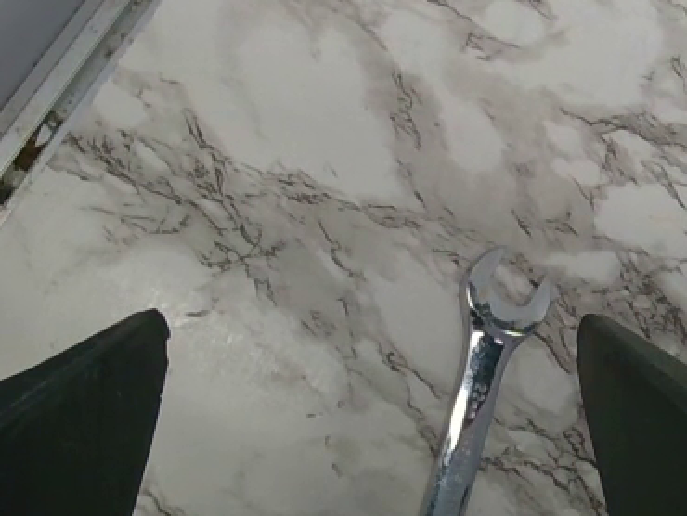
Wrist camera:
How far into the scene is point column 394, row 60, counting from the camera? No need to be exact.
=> 0.36 meters
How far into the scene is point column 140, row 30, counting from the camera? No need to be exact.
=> 0.35 meters
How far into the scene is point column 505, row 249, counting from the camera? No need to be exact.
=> 0.35 meters
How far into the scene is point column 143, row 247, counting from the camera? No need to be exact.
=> 0.33 meters
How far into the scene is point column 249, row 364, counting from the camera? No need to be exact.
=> 0.32 meters
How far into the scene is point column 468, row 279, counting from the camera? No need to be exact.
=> 0.34 meters
